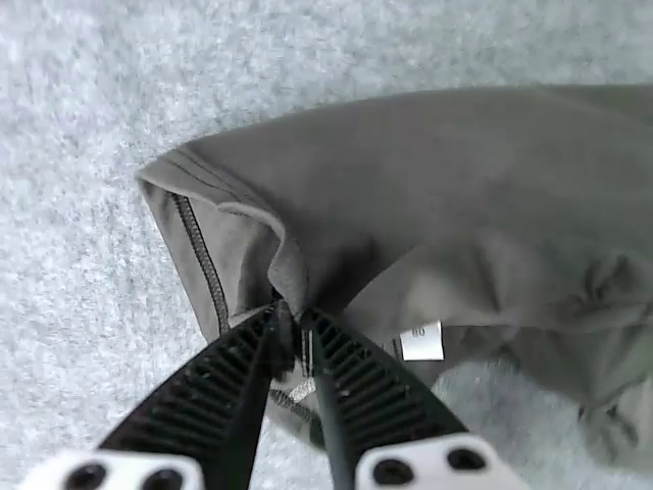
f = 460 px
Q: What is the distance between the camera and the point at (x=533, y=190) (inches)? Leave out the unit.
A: 7.6
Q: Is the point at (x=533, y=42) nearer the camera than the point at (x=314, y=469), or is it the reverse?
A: point at (x=533, y=42)
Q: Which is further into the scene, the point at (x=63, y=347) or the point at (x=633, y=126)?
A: point at (x=63, y=347)
